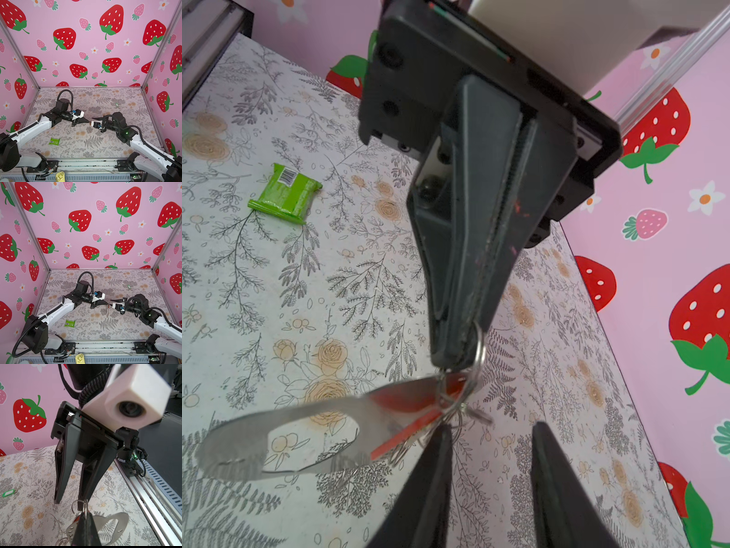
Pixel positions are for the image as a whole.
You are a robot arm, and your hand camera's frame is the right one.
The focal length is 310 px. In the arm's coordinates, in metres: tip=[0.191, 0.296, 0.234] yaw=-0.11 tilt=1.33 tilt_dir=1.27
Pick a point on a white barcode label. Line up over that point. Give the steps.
White barcode label: at (287, 176)
Going straight down, the gripper lands at: (291, 535)
Gap right in the image: about -0.135 m
Gap up in the image: about 0.296 m
Image right, in the arm's axes = (cos(yaw), sin(yaw)) = (cos(-0.11), sin(-0.11)) = (0.994, -0.110)
Image up, in the arm's axes = (-sin(yaw), cos(yaw)) = (0.110, 0.994)
Move = gap right * image right + gap up * image up = -0.135 * (0.994, -0.110) + 0.296 * (0.110, 0.994) = (-0.102, 0.309) m
Target = tip + move = (0.191, 0.296) + (-0.102, 0.309) = (0.089, 0.605) m
Length of the move = sqrt((-0.102)^2 + 0.309^2) = 0.325 m
Lined up already (within 0.02 m)? 0.325 >= 0.02, so no
